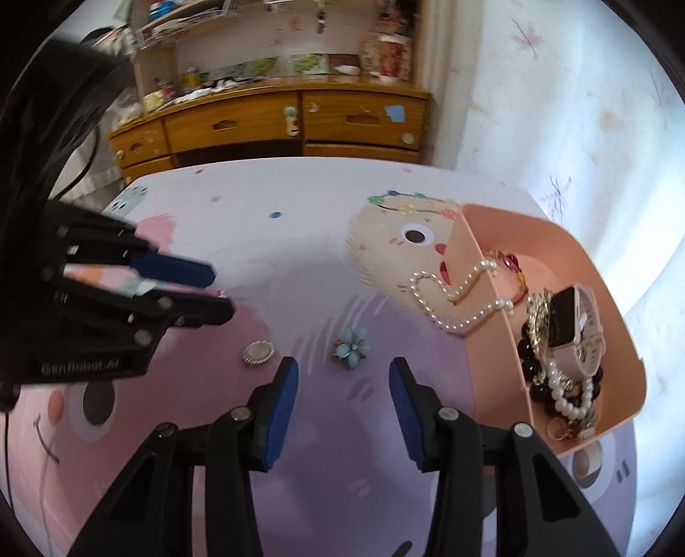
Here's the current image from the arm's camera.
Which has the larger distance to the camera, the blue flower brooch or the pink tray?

pink tray

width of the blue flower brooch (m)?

0.019

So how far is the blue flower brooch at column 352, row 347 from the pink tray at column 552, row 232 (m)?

0.205

